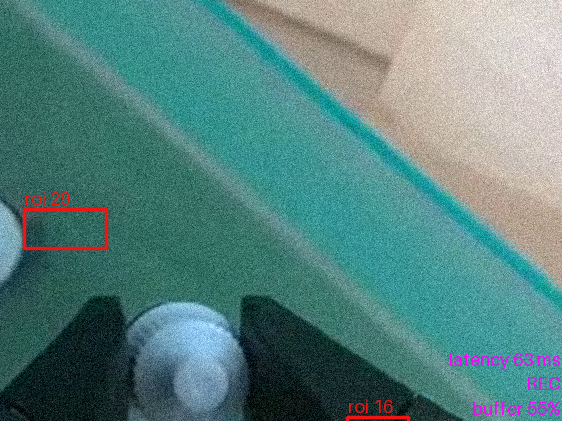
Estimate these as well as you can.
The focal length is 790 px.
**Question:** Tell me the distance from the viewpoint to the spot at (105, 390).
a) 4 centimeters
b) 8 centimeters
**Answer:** b

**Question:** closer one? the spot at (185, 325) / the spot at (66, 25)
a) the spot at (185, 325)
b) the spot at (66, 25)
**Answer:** a

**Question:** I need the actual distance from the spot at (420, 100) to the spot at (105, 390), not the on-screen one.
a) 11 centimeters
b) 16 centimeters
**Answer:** a

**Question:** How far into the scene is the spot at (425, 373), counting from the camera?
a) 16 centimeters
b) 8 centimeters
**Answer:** a

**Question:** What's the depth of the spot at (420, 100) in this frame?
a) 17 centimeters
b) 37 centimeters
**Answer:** a

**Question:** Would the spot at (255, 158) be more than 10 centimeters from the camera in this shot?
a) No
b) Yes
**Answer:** b

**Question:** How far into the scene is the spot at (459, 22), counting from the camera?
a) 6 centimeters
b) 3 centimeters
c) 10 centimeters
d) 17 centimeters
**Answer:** d

